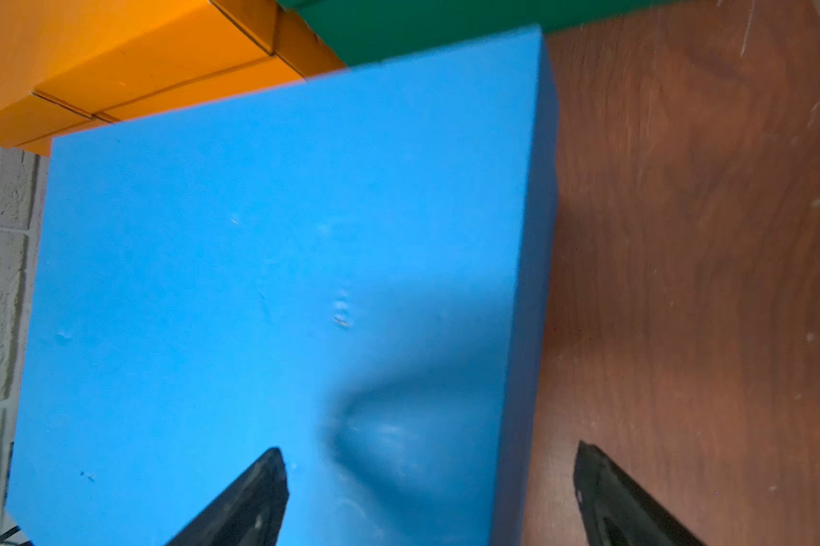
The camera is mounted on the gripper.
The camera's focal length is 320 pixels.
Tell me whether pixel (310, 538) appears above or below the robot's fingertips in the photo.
below
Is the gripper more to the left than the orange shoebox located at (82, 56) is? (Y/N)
N
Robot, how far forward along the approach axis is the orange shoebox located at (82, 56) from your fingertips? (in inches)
about 8.0 inches
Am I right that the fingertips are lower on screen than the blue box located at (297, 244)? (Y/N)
Y
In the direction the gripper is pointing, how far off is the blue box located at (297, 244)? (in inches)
about 2.0 inches
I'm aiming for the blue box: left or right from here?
left
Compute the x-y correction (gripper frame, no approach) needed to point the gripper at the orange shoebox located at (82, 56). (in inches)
9.9 inches to the left and 4.7 inches up
